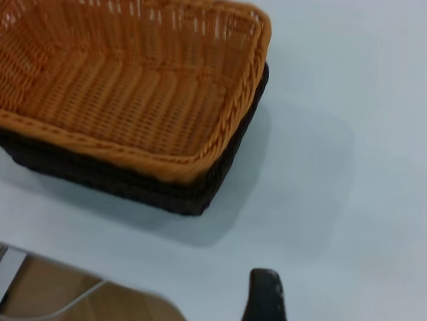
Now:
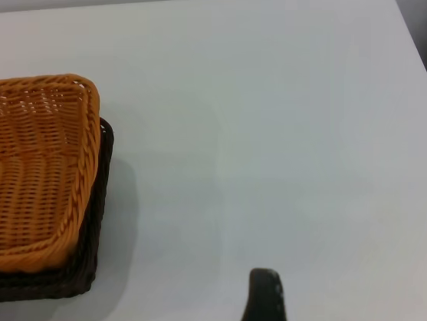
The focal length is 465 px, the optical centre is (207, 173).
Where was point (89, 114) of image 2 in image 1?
[257, 49]
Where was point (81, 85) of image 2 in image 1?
[256, 18]
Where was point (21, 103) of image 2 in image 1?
[195, 21]
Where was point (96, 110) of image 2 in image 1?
[265, 46]
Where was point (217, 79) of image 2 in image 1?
[388, 49]
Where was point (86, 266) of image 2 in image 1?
[211, 193]
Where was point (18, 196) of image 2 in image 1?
[165, 109]
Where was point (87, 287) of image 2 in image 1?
[200, 212]
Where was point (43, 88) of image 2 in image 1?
[219, 12]
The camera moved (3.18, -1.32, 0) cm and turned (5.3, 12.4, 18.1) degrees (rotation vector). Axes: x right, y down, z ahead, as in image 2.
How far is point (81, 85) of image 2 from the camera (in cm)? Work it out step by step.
Same point in image 1: (256, 18)
Lens distortion: small
Without the rotation = (256, 18) rotated by (-5.3, -12.4, -18.1) degrees = (113, 71)
Disparity in x = 113 − 81 = 32 px
Pixels from centre = 113 − 207 = -94 px
Depth = (focal length × move right − pixels from centre × move ahead) ÷ disparity = (465 × 3.18 − (-94) × 0) ÷ 32 = (1478.7 − 0) ÷ 32 = 1478.7 ÷ 32 = 46.2 cm
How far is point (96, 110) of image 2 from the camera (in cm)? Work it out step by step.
Same point in image 1: (265, 46)
Lens distortion: small
Without the rotation = (265, 46) rotated by (-5.3, -12.4, -18.1) degrees = (130, 94)
Disparity in x = 130 − 96 = 34 px
Pixels from centre = 130 − 207 = -77 px
Depth = (focal length × move right − pixels from centre × move ahead) ÷ disparity = (465 × 3.18 − (-77) × 0) ÷ 34 = (1478.7 − 0) ÷ 34 = 1478.7 ÷ 34 = 43.5 cm
